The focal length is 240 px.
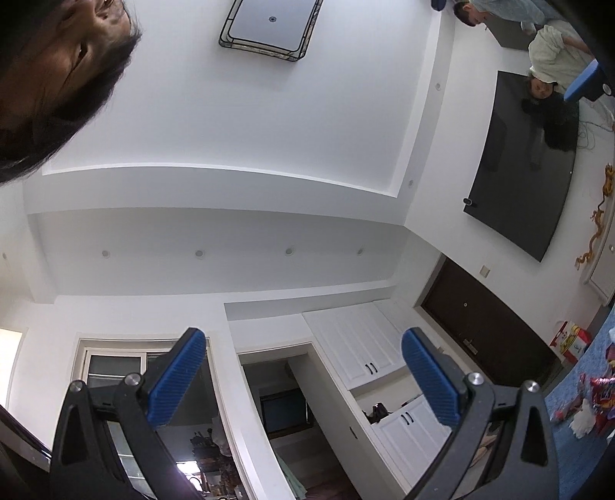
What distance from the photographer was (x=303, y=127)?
1.430m

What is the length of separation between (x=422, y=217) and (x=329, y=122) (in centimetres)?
120.3

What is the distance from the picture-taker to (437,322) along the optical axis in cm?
230.6

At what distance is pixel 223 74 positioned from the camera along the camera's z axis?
103.4cm

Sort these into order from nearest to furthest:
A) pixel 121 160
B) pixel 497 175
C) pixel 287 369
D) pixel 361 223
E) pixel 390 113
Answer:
pixel 121 160 < pixel 497 175 < pixel 390 113 < pixel 361 223 < pixel 287 369

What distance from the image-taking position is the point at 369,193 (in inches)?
71.98

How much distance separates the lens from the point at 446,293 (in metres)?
2.214

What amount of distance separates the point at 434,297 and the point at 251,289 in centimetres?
195.3

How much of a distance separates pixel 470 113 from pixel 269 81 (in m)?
1.648

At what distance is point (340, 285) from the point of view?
2.454 metres

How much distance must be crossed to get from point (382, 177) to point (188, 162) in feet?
5.101

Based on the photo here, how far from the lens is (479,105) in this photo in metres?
1.254

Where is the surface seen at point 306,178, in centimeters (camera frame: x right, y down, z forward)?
(1.8, -54.9, 154.4)

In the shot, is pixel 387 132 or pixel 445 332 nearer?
pixel 387 132

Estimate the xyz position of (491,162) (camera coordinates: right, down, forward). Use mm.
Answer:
(1411, -733, 1267)

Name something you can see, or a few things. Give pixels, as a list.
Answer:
- ceiling lamp [268, 27]

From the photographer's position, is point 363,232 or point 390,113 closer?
point 390,113

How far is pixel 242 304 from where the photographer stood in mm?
1907
